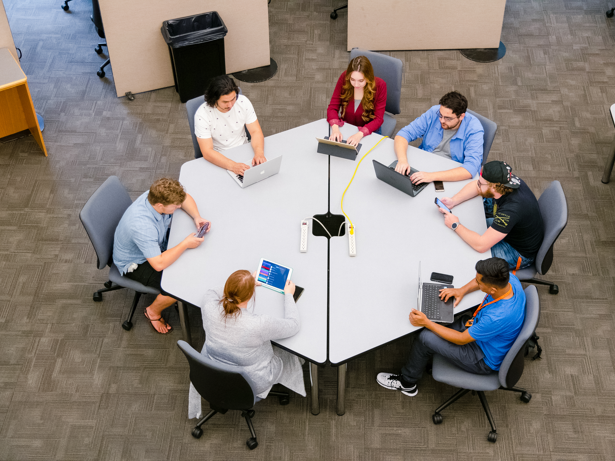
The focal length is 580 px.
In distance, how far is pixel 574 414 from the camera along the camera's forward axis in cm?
352

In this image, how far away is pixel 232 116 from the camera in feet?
13.2

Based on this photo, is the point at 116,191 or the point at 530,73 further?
the point at 530,73

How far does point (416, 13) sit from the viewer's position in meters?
5.80

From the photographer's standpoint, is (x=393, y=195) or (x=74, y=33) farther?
(x=74, y=33)

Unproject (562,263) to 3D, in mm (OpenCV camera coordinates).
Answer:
(1907, 245, 4285)

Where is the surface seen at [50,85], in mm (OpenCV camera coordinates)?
(-2517, -1426, 5722)

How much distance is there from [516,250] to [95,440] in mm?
2801

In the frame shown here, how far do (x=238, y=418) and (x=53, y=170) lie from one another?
280 centimetres

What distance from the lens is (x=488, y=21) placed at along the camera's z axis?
231 inches

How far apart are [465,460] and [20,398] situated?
2730 millimetres

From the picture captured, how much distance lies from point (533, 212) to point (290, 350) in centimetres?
162

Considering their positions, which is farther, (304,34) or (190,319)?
(304,34)

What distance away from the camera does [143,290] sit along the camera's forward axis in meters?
3.66

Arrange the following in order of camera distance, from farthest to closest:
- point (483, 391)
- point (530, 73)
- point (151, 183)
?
point (530, 73) → point (151, 183) → point (483, 391)

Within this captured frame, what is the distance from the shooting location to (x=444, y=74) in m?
5.85

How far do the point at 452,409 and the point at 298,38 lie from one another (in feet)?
14.2

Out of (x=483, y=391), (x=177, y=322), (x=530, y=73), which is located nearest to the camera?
(x=483, y=391)

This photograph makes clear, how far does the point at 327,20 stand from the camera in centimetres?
652

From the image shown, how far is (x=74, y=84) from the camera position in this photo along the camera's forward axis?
575cm

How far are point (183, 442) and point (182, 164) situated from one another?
219 centimetres

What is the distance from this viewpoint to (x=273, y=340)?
3.00 metres

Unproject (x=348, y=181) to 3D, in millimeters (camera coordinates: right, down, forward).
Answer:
(268, -321, 3808)
